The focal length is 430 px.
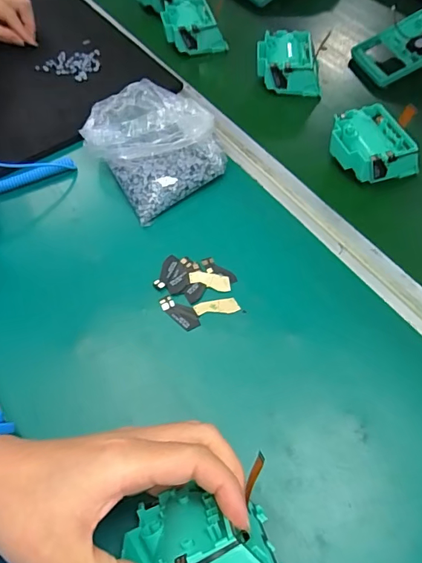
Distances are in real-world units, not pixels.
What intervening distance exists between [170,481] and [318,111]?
1.507ft

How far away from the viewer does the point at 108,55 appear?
1.861 feet

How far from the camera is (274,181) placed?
0.445 meters

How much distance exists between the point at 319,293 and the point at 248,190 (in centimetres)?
13.8

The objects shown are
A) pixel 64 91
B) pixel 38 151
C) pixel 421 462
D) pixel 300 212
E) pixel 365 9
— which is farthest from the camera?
pixel 365 9

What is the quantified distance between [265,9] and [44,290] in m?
0.549

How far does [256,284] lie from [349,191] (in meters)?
0.170

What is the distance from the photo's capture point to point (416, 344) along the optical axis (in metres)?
0.340

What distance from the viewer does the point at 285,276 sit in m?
0.379

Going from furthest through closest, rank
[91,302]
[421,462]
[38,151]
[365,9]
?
[365,9], [38,151], [91,302], [421,462]

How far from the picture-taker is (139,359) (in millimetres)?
344

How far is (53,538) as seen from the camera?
0.190m

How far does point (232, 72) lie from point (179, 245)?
1.025 feet

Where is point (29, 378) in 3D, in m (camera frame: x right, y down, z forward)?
(-0.143, 0.076, 0.335)

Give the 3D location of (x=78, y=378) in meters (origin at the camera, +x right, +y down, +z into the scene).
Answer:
(-0.104, 0.076, 0.335)

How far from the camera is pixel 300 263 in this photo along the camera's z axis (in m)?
0.386

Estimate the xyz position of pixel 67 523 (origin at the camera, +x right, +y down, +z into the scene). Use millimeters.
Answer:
(-66, 111, 196)

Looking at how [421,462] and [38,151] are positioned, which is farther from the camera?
[38,151]

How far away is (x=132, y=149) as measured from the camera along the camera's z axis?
1.378 feet

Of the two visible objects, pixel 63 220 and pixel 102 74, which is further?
pixel 102 74

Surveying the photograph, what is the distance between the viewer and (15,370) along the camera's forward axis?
33.9cm

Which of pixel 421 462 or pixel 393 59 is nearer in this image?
pixel 421 462

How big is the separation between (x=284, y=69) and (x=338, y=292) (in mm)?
294
